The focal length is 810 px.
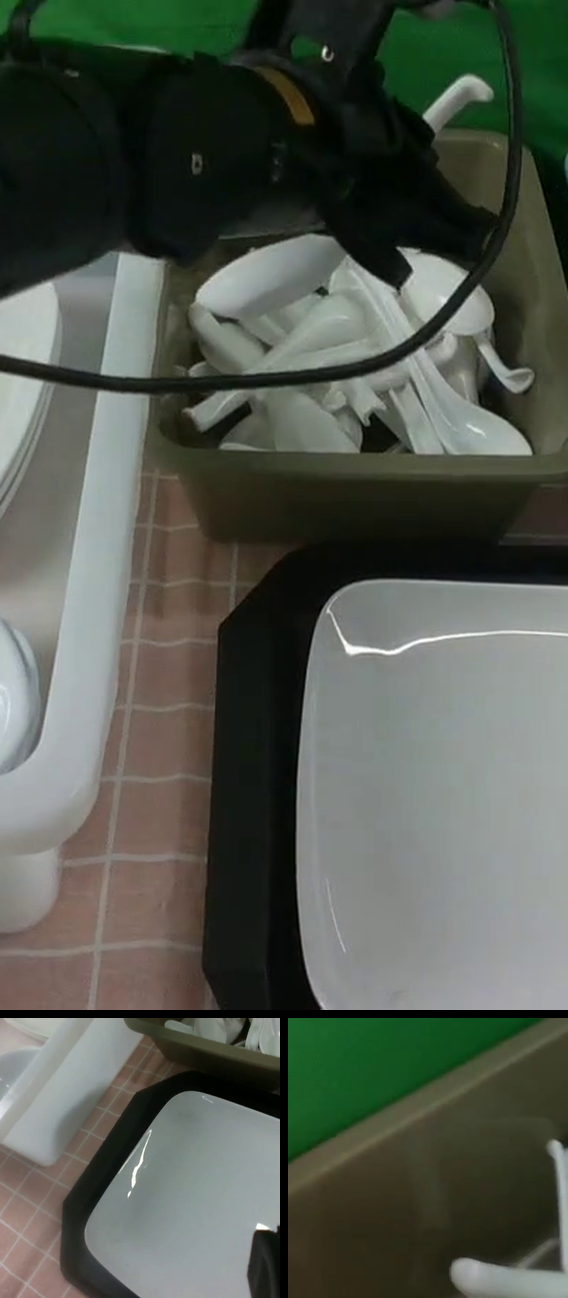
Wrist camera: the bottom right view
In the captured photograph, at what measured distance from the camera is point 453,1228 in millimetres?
341

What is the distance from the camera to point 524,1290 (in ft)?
0.92

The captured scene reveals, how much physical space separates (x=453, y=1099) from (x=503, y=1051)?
2.8cm

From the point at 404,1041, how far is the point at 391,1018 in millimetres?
12

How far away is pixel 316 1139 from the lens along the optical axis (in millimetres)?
312

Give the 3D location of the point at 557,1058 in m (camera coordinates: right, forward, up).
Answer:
(0.050, 0.320, 0.040)

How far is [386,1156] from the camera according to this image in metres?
0.31

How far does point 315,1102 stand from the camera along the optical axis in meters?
0.30

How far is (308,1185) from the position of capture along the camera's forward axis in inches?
11.67

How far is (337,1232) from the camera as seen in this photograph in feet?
1.03

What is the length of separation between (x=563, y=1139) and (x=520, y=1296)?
0.09 m

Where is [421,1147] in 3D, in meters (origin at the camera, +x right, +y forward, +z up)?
(-0.002, 0.313, 0.004)

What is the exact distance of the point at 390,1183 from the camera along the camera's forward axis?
1.032ft

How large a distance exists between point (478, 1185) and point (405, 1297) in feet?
0.18

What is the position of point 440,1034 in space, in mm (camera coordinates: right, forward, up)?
(4, 313, 47)

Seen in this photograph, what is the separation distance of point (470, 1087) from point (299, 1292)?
0.321 feet

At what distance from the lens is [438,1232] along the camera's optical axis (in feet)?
1.11
